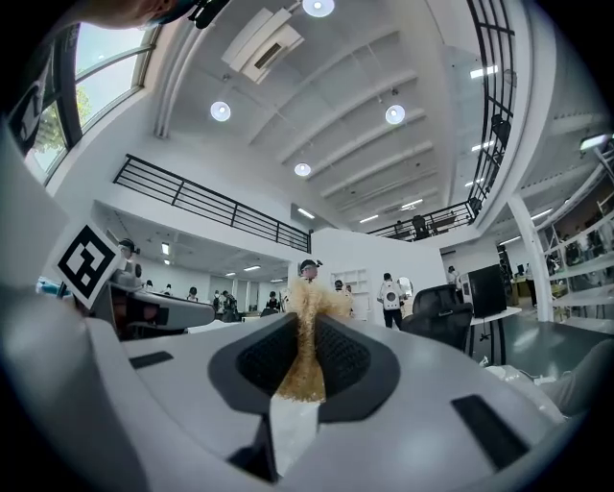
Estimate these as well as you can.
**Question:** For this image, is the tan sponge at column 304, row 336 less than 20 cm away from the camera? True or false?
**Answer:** true

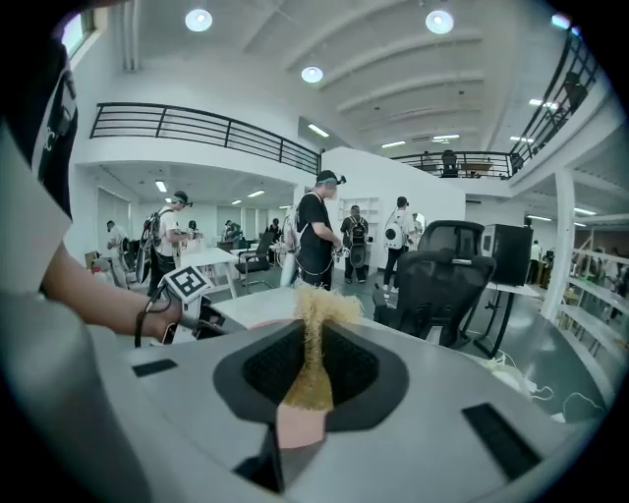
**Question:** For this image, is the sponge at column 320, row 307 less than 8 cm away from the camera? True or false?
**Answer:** false

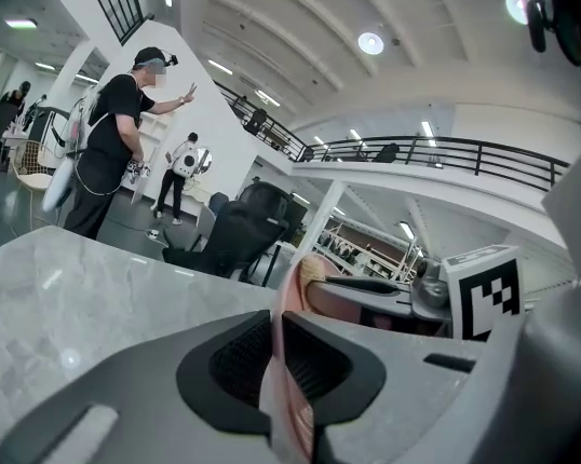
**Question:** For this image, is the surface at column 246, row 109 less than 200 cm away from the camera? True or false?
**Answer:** false

